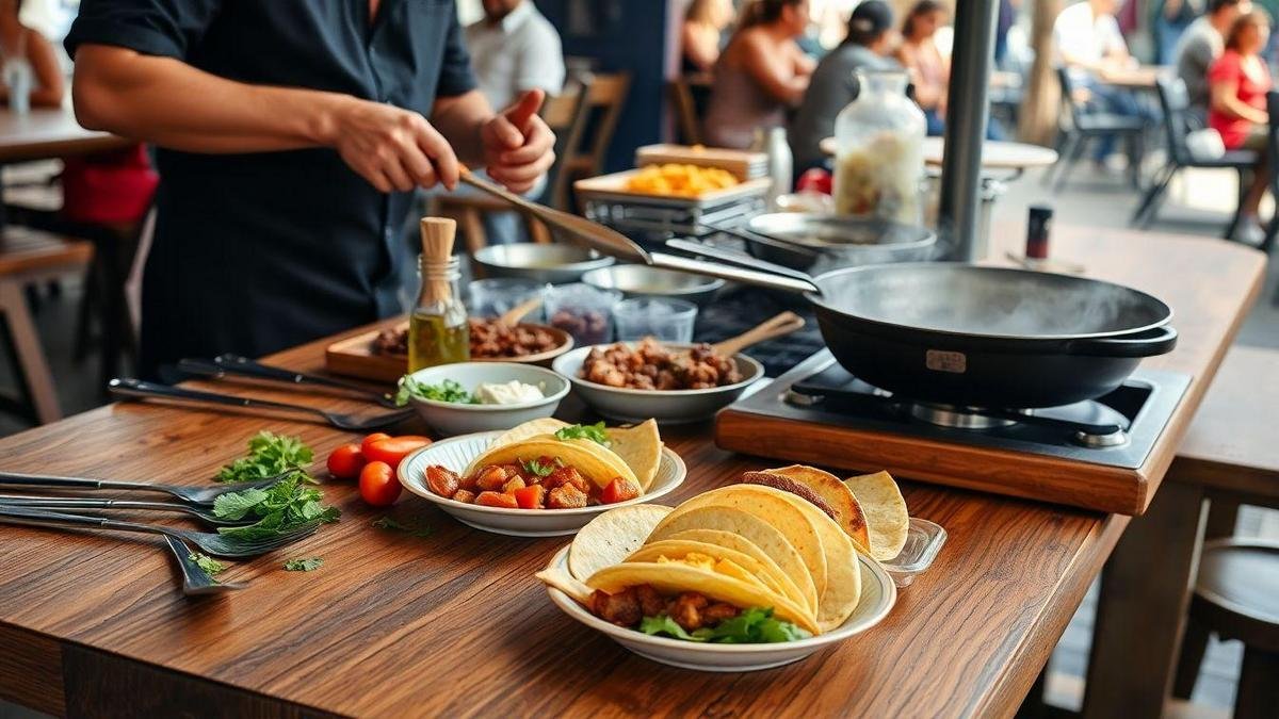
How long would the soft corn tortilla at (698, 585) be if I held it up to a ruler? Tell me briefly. 0.132 m.
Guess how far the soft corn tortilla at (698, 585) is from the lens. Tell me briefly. 1.115 m or so.
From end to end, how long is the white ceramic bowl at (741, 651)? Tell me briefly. Around 0.192 m long.
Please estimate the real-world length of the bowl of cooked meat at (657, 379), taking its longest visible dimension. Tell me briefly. Estimated 0.170 m.
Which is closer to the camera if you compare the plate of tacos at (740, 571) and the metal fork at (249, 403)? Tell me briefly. Pretty sure it's the plate of tacos.
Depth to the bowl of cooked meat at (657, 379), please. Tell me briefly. Approximately 1.566 m.
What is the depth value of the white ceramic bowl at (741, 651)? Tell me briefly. Approximately 1.090 m.
